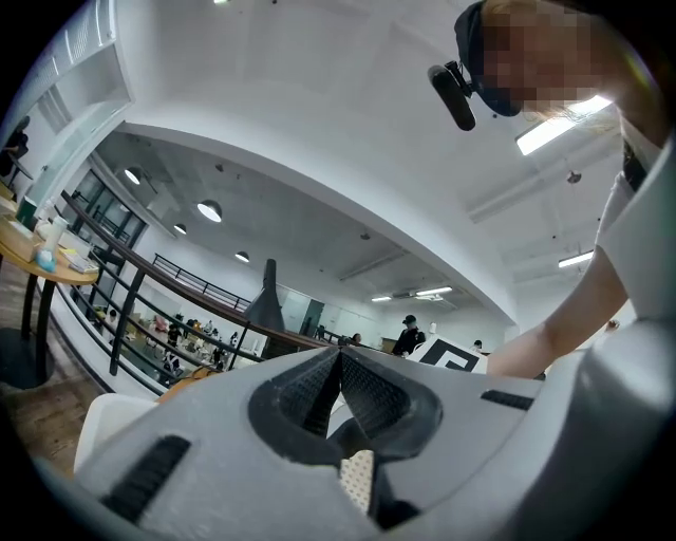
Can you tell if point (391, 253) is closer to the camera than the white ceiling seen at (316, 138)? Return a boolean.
False
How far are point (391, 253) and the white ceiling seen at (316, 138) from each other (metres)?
3.306 m
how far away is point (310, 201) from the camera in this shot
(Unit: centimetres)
332.3 cm
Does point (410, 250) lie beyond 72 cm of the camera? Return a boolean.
True
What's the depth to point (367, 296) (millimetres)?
6653 mm
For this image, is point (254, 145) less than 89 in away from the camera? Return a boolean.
True
